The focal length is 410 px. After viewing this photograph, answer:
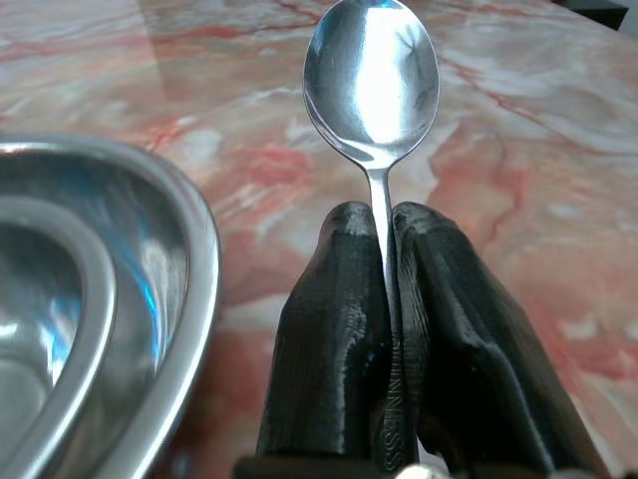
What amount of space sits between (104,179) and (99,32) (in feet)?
1.51

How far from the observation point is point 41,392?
4.63 inches

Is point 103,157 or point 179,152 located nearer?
point 103,157

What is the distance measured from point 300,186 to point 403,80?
0.303ft

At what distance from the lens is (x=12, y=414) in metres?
0.12

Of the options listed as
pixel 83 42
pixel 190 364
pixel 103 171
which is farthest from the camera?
pixel 83 42

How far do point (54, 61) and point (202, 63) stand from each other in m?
0.16

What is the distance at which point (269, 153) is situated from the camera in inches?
9.09

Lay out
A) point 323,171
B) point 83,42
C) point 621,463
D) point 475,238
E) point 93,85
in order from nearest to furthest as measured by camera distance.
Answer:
1. point 621,463
2. point 475,238
3. point 323,171
4. point 93,85
5. point 83,42

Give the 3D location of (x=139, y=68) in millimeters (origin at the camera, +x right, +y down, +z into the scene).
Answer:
(-168, -155, 372)

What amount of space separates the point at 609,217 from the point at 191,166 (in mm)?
209

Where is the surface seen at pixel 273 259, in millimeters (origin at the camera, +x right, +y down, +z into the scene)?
(-18, 11, 159)

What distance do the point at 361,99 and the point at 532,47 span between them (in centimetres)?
36.4

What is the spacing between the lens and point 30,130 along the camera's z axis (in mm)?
268

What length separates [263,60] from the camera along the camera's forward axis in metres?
0.38

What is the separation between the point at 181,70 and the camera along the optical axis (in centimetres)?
36.3

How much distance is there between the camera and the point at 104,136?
25.7 cm

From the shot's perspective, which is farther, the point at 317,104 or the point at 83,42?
the point at 83,42

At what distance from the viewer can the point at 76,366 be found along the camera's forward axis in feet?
0.28

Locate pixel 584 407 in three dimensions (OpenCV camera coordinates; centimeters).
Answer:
(7.6, 5.0, 11.3)

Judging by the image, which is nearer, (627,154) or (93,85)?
(627,154)

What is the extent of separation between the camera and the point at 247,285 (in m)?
0.15

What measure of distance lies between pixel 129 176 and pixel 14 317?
0.06m
